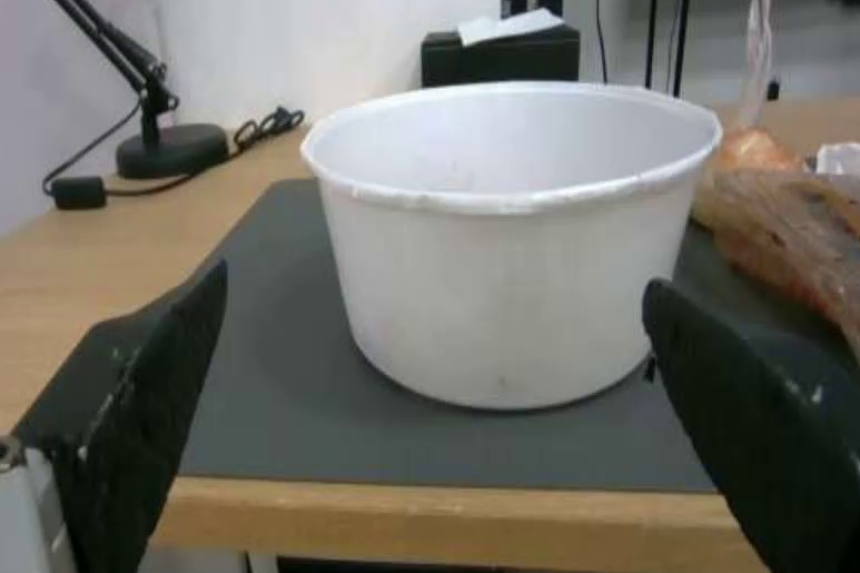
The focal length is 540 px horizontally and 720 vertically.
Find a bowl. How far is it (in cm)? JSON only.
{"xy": [514, 249], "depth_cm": 22.5}
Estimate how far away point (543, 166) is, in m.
0.403
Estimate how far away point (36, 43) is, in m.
0.874
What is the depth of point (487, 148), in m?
0.425
